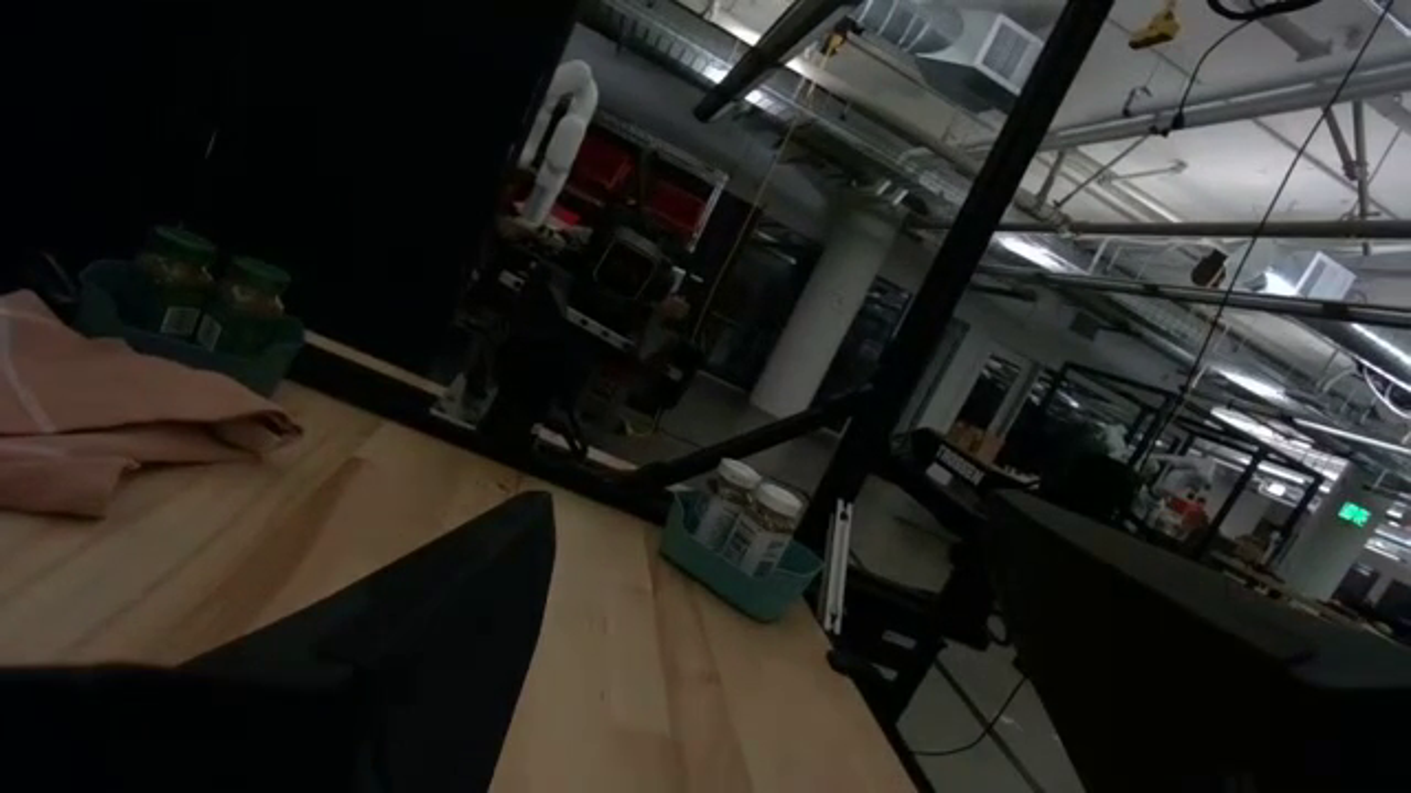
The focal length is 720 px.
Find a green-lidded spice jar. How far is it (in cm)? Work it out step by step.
Pixel: (243, 311)
Endpoints: (226, 352), (265, 263)
Size in pixels = √((265 − 226)² + (352 − 263)²) = 97 px
Actual size ≈ 8.3 cm
Depth = focal length × actual size / size in pixels = 720 × 8.3 / 97 = 61.6 cm
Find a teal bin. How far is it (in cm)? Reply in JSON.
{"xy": [761, 595], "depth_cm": 66.8}
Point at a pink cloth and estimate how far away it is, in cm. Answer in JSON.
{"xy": [111, 408], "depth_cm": 45.1}
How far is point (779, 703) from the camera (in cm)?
55.1
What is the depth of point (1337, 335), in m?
3.99
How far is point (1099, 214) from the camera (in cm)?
435.3
